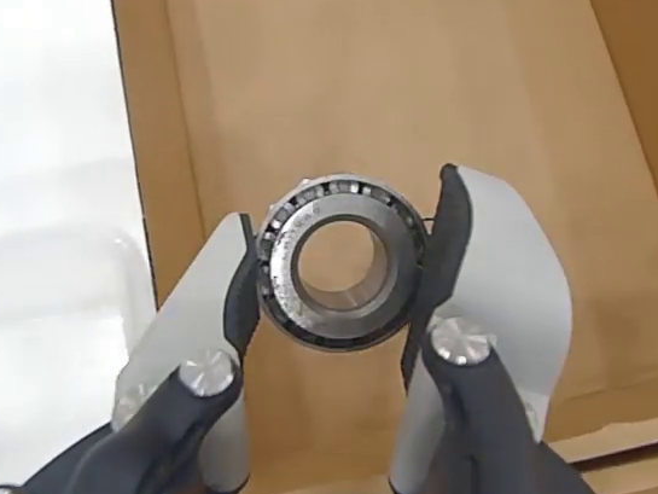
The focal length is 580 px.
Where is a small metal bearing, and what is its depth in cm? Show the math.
Position in the image: (356, 318)
Edge pixels: (320, 348), (355, 176)
Size in pixels = √((355 − 320)² + (348 − 176)²) = 176 px
True size ≈ 3.7 cm
Depth = focal length × true size ÷ size in pixels = 580 × 3.7 ÷ 176 = 12.2 cm
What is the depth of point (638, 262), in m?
0.237
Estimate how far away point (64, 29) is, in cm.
28.5
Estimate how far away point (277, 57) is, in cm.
26.9
